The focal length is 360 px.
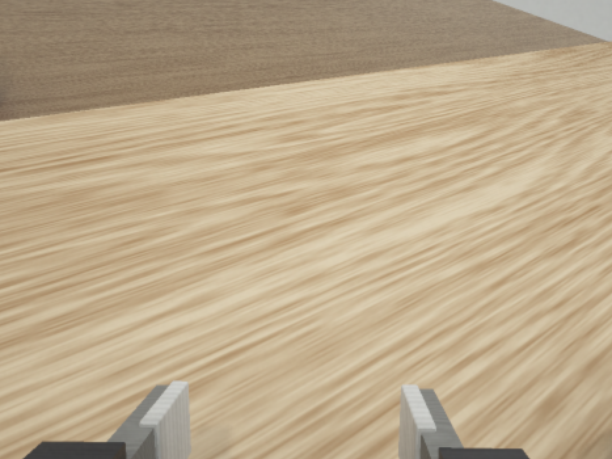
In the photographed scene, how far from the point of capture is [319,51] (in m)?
2.337

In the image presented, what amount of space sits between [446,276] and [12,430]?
0.196 metres

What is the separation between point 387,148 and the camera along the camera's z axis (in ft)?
0.946

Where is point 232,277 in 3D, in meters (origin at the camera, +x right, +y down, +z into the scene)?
(-0.037, 0.024, 0.184)

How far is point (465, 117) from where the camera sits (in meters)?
0.345

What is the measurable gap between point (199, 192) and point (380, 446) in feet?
0.561

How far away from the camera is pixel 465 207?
0.241 meters

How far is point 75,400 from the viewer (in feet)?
0.450

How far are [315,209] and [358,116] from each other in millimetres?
139

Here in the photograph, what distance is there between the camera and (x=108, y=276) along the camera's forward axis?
0.586ft

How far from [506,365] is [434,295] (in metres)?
0.045

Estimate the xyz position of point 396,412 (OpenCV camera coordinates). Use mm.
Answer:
(37, 73, 141)

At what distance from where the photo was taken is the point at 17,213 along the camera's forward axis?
0.669 feet

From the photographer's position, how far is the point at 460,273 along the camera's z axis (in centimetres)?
19.8

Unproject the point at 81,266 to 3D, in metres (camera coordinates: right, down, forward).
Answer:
(-0.108, 0.018, 0.181)

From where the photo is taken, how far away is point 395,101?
0.355m
